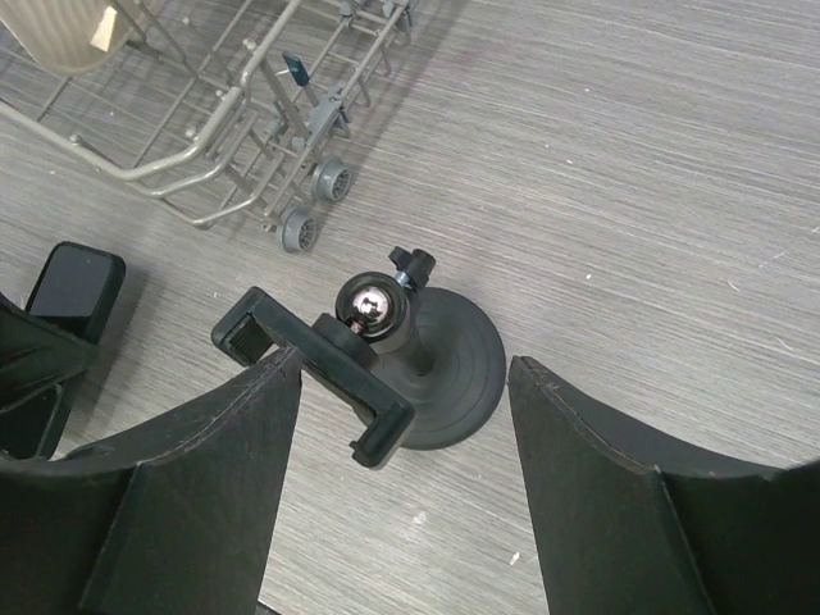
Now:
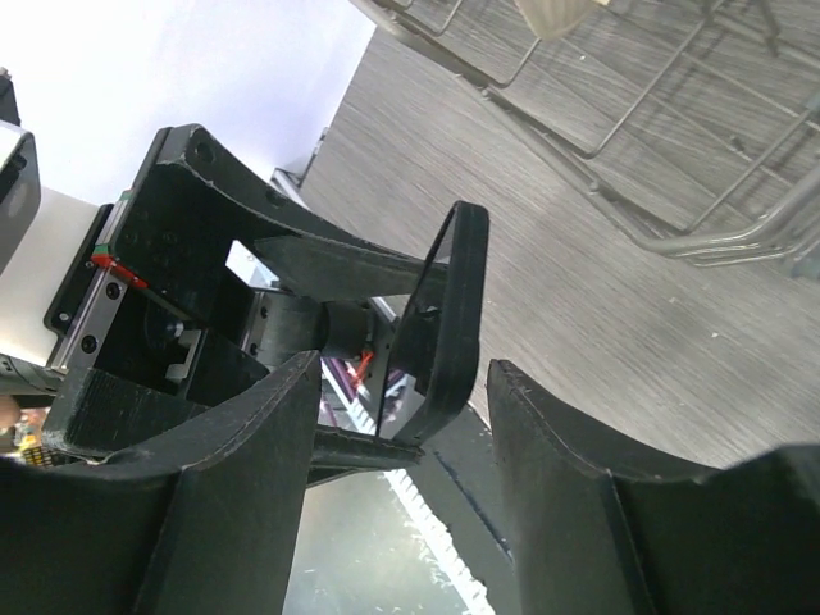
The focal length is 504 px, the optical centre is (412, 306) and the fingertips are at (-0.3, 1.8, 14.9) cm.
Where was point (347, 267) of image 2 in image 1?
out of view
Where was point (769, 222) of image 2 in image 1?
[201, 143]
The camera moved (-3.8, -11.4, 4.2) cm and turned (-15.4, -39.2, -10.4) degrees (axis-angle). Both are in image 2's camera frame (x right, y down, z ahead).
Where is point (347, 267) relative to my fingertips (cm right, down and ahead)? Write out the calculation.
Match in image 1: out of view, so can't triangulate
Depth ≈ 22.3 cm
Right of the camera = (x - centre x) × depth / focal length = (347 - 412) × 22.3 / 504 = -2.9 cm
Down from the camera = (y - centre y) × depth / focal length = (267 - 306) × 22.3 / 504 = -1.7 cm
Offset = (right, down, depth) - fingertips = (-2.9, -1.7, 22.3) - (-0.3, 1.8, 14.9) = (-2.6, -3.5, 7.4) cm
Between the fingers? no
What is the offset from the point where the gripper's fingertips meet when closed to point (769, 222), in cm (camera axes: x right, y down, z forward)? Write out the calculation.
Match in image 1: (201, 143)
Lens distortion: small
Corrected for the turn = (201, 143) rotated by (15.4, 39.2, 10.4) degrees = (609, -31)
Parallax in y = -31 - 222 = -253 px
Pixels from centre = -31 - 306 = -337 px
Depth = (focal length × move down - pixels from centre × move ahead) / parallax = (504 × (-11.4) - (-337) × 4.2) / (-253) = (-5745.6 - (-1415.4)) / (-253) = -4330.2 / (-253) = 17.1 cm
Right of the camera ≈ 12.3 cm
Down from the camera ≈ -2.9 cm
Offset = (right, down, depth) - fingertips = (12.3, -2.9, 17.1) - (-0.3, 1.8, 14.9) = (12.6, -4.7, 2.2) cm
Between the fingers? no
